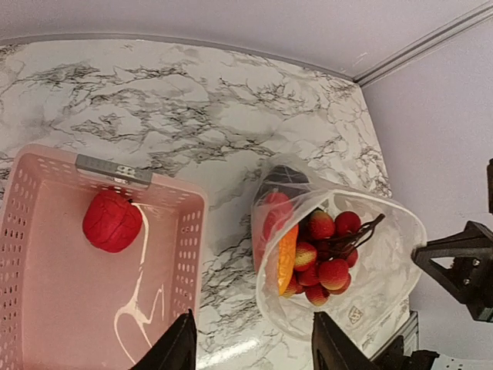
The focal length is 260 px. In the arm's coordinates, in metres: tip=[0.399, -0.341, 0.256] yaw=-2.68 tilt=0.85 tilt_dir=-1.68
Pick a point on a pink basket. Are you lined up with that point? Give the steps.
Pink basket: pixel (85, 307)
Going straight down, the gripper lands at: (152, 277)
Gap right in the image: about -0.087 m
Gap up in the image: about -0.042 m
Image right, in the arm's axes = (cos(yaw), sin(yaw)) = (cos(-2.68), sin(-2.68)) = (-0.895, -0.445)
Image up, in the arm's axes = (-sin(yaw), cos(yaw)) = (0.445, -0.895)
Move = gap right * image right + gap up * image up = -0.087 * (-0.895, -0.445) + (-0.042) * (0.445, -0.895) = (0.059, 0.076) m
Target = tip + move = (0.399, -0.341) + (0.059, 0.076) = (0.458, -0.265) m
Distance to move = sqrt(0.059^2 + 0.076^2) = 0.096 m
Lined up (within 0.02 m)? 0.096 >= 0.02, so no
